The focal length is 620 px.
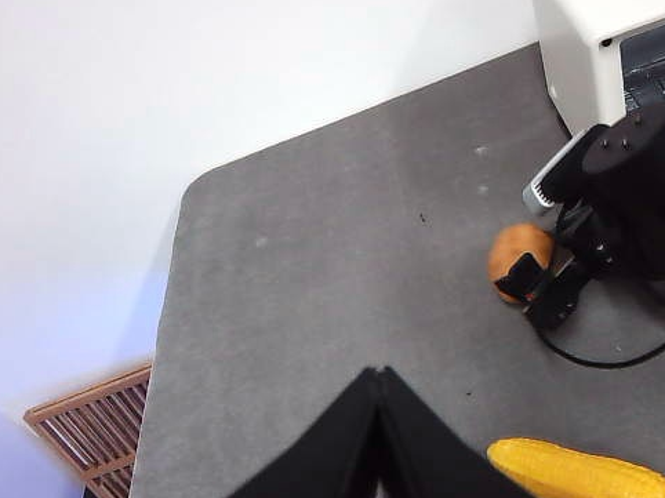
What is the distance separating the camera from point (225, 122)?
92.9cm

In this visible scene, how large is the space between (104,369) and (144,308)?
0.18m

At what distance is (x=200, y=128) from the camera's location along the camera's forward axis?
93.3cm

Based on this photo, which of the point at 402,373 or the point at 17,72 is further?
the point at 17,72

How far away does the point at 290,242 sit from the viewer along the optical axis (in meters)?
0.78

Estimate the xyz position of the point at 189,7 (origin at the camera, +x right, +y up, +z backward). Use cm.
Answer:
(-17.9, 30.6, -81.9)

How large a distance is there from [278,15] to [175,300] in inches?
15.34

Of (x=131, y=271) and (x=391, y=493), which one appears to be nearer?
(x=391, y=493)

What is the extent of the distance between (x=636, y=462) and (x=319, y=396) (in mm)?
283

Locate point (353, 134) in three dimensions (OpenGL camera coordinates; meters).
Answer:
(0.031, 0.162, -0.889)

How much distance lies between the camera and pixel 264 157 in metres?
0.94

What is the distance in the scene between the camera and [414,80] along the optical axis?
903 millimetres

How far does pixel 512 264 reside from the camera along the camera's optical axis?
21.58 inches

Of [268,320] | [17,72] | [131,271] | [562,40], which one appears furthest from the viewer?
[131,271]

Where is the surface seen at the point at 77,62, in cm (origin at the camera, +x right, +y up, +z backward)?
(-33.1, 24.3, -85.4)

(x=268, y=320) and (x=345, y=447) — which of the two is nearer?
(x=345, y=447)

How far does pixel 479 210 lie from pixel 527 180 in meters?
0.06

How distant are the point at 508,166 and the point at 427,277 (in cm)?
17.8

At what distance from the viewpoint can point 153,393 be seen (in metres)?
0.69

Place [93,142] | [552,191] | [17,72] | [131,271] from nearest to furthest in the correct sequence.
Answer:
[552,191]
[17,72]
[93,142]
[131,271]

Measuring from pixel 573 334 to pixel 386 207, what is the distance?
289 millimetres

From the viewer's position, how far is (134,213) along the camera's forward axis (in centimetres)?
101.2

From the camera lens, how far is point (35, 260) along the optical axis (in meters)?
1.05
